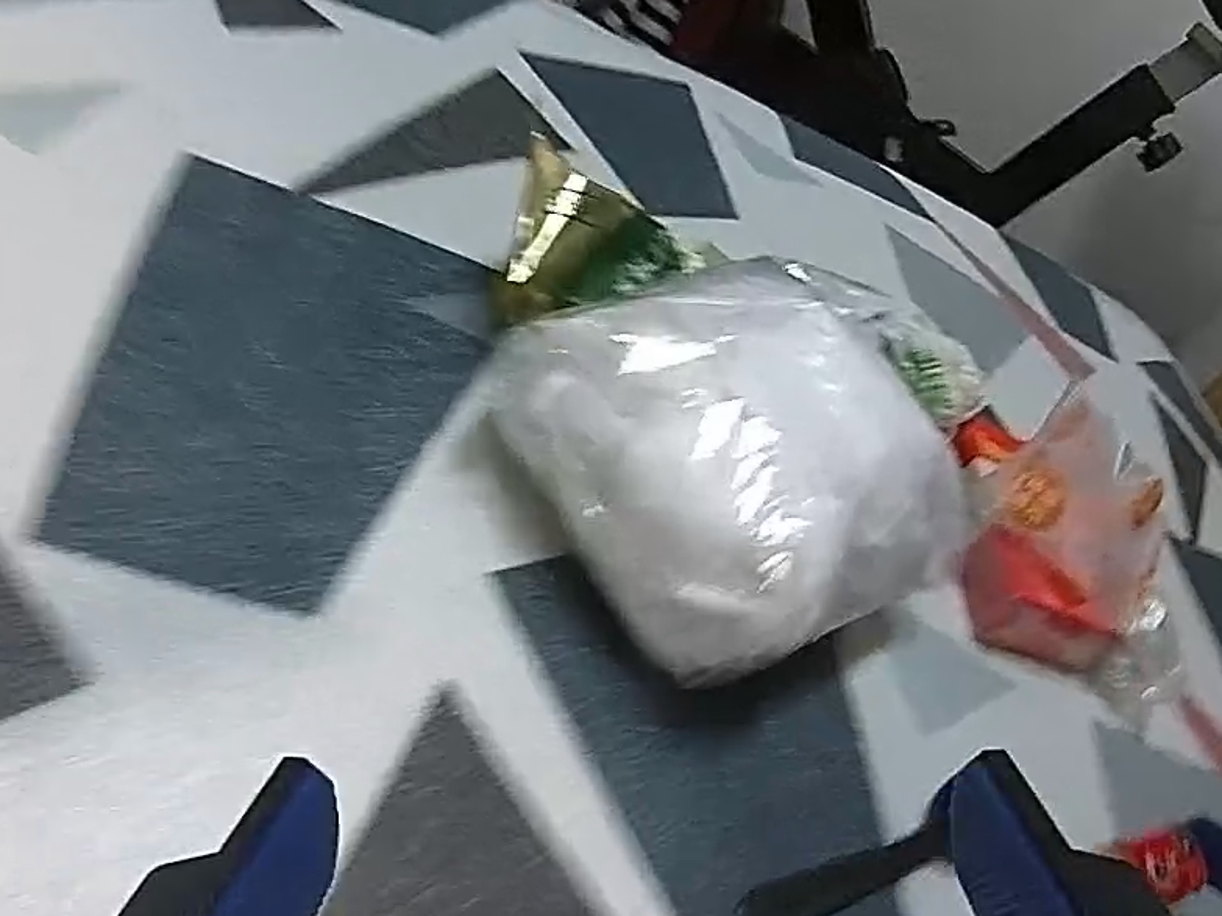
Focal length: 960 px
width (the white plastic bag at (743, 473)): 0.088 m.
